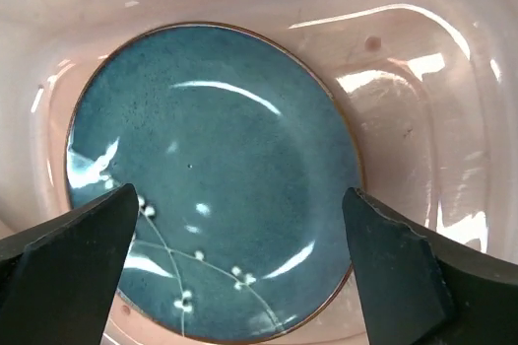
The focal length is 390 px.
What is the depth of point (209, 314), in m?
0.262
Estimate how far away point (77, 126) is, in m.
0.263
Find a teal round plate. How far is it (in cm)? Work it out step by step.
Position in the image: (233, 147)
Endpoints: (138, 37), (298, 325)
Apparent span = √((298 - 138)² + (325 - 37)²) = 329 px
Real span ≈ 20.5 cm
Depth = focal length × real span / apparent span = 390 × 20.5 / 329 = 24.3 cm
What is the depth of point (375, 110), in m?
0.228
